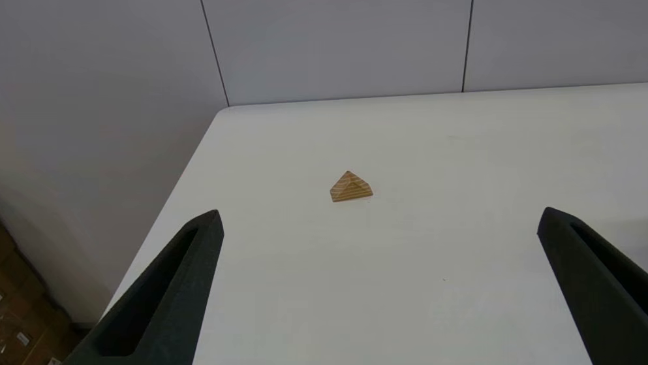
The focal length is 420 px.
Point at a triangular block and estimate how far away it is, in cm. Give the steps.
Location: (352, 187)
Endpoints: (330, 189), (366, 182)
Size in pixels = √((366 − 330)² + (189 − 182)²) = 37 px
Real size ≈ 4.3 cm
Distance = focal length × real size ÷ size in pixels = 420 × 4.3 ÷ 37 = 48.8 cm
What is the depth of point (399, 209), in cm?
47.7
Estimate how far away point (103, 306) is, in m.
1.202
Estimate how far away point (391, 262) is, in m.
0.415
